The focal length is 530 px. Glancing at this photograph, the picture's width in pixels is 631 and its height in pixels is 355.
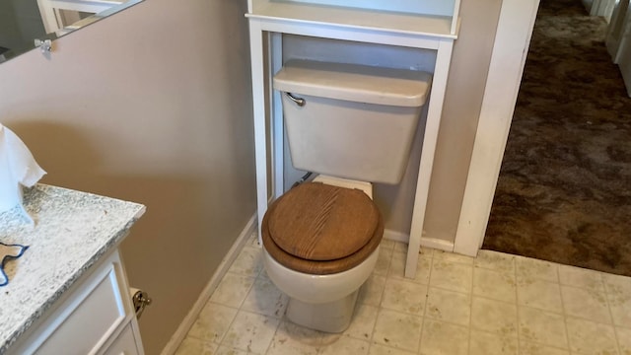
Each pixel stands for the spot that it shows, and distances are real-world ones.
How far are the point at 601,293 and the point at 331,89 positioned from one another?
4.06 ft

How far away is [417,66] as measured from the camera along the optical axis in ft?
5.79

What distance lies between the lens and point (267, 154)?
2.04 metres

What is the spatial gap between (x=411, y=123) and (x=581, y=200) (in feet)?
3.81

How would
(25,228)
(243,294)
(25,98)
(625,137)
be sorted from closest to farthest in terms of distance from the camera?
1. (25,228)
2. (25,98)
3. (243,294)
4. (625,137)

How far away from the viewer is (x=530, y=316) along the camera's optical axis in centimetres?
184

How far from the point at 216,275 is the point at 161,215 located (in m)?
0.52

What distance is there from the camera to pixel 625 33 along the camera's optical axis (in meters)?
3.58

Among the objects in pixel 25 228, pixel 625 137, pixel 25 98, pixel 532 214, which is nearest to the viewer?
pixel 25 228

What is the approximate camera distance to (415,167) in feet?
6.42

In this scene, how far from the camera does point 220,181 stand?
1829mm

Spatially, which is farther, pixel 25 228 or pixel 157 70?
pixel 157 70

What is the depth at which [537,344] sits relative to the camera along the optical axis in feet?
5.68

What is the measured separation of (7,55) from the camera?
93 cm

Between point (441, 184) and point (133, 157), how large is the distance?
44.2 inches

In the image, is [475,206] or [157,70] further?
[475,206]

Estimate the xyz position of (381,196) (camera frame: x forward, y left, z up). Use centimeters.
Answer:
(207, -26, -7)

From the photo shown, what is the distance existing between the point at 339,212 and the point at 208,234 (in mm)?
487

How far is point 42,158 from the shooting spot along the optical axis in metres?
1.04

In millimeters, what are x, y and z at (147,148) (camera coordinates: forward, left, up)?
(1374, 434, 75)

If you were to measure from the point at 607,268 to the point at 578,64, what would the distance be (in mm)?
2125

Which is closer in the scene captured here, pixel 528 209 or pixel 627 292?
pixel 627 292

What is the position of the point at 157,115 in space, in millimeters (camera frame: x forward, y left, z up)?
(1396, 415, 162)
